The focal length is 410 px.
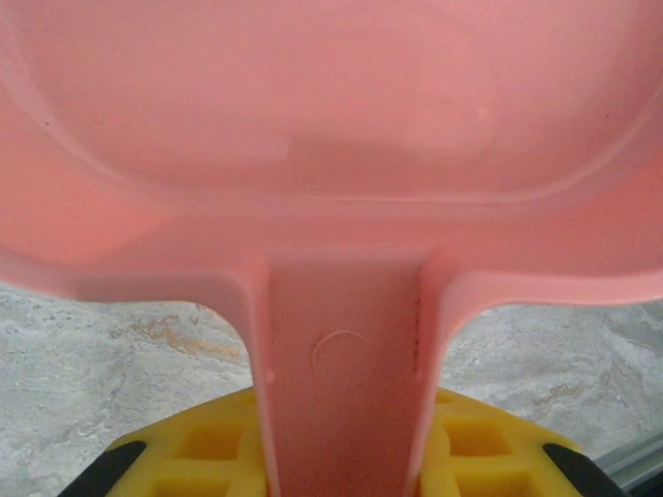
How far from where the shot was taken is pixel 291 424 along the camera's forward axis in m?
0.06

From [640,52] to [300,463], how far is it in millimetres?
90

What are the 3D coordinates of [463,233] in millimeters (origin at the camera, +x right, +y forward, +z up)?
(20, 64, 2)

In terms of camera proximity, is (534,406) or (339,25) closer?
(339,25)

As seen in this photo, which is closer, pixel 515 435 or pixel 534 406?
pixel 515 435

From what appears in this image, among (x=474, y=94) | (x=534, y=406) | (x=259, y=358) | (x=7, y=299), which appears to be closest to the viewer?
(x=259, y=358)

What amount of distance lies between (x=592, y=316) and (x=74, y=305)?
0.49m

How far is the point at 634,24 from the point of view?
7.1 centimetres

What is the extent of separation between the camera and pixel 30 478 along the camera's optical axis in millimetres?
229

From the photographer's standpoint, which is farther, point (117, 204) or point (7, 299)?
point (7, 299)

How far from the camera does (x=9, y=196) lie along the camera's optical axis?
0.198 ft

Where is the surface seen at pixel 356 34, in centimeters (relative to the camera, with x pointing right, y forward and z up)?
(0.4, 7.2, 3.8)

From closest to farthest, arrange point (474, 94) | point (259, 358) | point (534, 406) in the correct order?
point (259, 358) → point (474, 94) → point (534, 406)

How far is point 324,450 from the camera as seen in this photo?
62 mm

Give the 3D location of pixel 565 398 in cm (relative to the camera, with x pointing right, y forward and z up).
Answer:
(24.0, 42.3, -15.7)

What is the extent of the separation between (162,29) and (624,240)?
85mm

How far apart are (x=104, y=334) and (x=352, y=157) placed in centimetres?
23.8

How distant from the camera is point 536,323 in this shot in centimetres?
41.3

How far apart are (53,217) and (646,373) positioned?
619 mm

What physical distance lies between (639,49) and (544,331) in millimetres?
401

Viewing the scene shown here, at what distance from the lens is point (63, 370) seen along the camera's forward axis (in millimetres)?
240

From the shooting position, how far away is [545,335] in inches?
16.44

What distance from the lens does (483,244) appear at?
61 millimetres
